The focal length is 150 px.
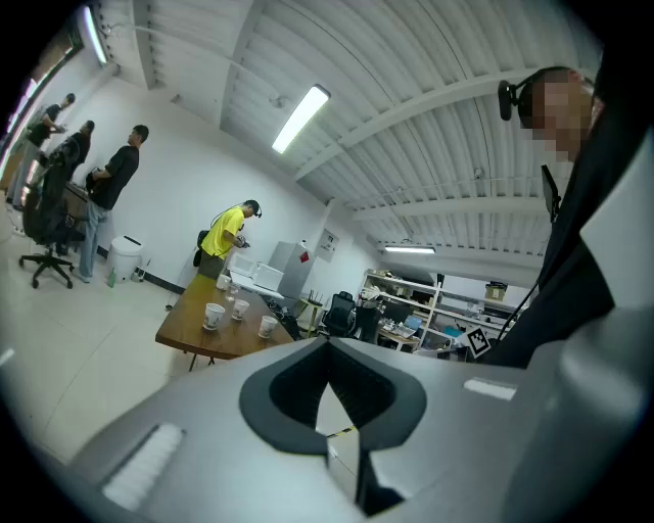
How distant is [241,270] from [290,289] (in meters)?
0.829

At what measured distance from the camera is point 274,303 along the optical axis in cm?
207.8

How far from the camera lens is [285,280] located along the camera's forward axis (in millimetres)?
2328

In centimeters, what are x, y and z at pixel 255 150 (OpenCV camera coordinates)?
(-126.7, -198.0, 231.9)

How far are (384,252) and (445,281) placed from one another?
238.6 cm

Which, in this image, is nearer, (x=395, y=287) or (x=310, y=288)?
(x=310, y=288)

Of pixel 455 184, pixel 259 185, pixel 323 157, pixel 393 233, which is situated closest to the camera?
pixel 455 184

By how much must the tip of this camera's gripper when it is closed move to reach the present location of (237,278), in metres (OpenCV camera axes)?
(-1.017, 0.163, 1.510)

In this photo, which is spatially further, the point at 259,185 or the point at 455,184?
the point at 259,185

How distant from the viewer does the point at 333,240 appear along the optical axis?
3314 millimetres

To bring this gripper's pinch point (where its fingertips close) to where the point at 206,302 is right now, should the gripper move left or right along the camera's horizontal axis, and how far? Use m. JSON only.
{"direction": "left", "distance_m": 0.646}

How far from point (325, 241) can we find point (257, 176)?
181.6cm

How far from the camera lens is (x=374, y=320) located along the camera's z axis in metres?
2.090

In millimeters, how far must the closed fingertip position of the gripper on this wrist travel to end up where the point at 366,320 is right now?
2316

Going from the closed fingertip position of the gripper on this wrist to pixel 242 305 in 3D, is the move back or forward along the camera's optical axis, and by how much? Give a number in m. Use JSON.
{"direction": "forward", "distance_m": 0.601}

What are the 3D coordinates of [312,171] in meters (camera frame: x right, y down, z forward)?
(-0.257, -1.671, 2.671)

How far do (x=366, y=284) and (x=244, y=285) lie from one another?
3348 millimetres

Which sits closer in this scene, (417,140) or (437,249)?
(417,140)

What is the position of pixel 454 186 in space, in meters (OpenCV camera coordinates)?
(1.763, -1.006, 1.640)

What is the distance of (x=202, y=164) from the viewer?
185.5cm

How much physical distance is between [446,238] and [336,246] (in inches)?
95.40

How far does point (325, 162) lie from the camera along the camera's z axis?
2.356 metres

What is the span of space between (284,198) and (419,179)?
2.303 metres

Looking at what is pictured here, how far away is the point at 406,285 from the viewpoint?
3.486 meters

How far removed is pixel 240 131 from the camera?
82.21 inches

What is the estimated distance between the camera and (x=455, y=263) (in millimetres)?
3079

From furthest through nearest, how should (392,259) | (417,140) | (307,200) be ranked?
(392,259), (307,200), (417,140)
